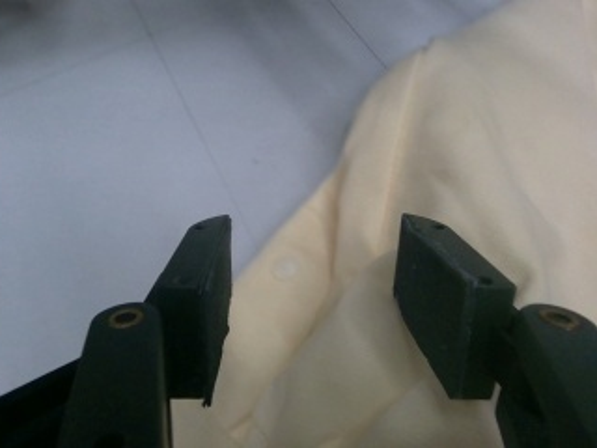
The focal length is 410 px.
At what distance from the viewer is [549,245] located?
13.1cm

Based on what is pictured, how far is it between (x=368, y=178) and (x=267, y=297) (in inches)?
2.28

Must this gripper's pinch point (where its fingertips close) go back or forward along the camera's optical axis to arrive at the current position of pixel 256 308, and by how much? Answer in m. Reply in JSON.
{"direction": "forward", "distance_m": 0.037}

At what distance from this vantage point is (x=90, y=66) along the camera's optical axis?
0.20 metres

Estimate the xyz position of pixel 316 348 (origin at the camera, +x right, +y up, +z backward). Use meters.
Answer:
(0.005, -0.036, -0.116)

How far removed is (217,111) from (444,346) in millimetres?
149

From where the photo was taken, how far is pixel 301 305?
0.15 metres

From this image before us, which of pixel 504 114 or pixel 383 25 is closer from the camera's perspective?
pixel 504 114

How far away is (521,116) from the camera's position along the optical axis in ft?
0.49

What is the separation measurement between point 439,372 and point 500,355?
0.01 metres

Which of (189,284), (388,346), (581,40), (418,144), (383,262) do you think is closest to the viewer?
(189,284)

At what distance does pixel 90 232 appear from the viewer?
166 millimetres

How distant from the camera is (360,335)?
0.10m

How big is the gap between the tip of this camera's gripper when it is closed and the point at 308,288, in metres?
0.04

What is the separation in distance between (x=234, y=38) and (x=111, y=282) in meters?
0.14

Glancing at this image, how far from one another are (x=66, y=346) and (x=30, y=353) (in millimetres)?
14

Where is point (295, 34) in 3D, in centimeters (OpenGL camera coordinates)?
(-0.2, 9.7, -20.6)

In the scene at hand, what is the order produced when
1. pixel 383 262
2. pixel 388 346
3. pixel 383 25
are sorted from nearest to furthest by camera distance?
pixel 388 346, pixel 383 262, pixel 383 25

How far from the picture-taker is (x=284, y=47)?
203 mm

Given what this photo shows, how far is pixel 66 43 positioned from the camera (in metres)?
0.21

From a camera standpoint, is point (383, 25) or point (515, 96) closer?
point (515, 96)

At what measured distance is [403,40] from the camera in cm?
20.2

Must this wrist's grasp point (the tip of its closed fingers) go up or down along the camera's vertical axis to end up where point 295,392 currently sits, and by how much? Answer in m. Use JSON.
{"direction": "down", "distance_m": 0.046}

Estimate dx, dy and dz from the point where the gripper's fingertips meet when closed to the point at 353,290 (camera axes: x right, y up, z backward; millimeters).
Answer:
(13, -12, -3)

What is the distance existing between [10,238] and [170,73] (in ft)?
0.35

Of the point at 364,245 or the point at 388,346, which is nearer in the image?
the point at 388,346

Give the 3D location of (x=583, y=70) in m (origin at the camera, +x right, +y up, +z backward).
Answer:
(0.111, 0.060, -0.164)
